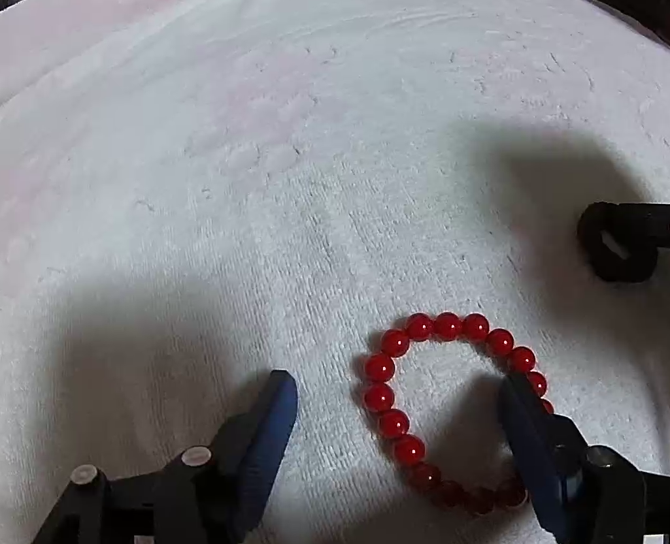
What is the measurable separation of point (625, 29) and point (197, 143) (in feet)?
1.74

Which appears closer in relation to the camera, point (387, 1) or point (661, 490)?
point (661, 490)

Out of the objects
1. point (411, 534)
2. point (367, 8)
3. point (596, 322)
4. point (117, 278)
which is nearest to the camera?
point (411, 534)

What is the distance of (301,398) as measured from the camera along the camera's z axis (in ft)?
0.40

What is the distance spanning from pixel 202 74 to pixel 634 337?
280mm

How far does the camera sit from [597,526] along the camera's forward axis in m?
0.05

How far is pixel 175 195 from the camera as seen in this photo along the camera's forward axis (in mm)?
173

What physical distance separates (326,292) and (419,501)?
0.08 m

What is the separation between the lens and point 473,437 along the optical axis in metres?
0.11

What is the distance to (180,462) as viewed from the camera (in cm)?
7.7

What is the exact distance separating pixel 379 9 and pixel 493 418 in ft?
1.08

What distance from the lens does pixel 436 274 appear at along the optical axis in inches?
5.61

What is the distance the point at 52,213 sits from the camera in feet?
0.57

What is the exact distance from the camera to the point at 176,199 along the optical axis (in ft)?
0.56

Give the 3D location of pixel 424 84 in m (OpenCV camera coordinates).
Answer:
(0.050, -0.111, 0.214)

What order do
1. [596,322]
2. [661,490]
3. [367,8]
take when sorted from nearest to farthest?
[661,490]
[596,322]
[367,8]

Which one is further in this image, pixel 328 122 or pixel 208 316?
pixel 328 122

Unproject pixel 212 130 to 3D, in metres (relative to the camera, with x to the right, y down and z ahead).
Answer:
(-0.066, -0.074, 0.197)

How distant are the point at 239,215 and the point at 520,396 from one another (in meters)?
0.13

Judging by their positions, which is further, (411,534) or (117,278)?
(117,278)

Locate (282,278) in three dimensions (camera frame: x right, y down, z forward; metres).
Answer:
(-0.019, 0.002, 0.146)

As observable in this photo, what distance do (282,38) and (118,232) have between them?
185 millimetres

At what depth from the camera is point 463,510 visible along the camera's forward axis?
98 mm
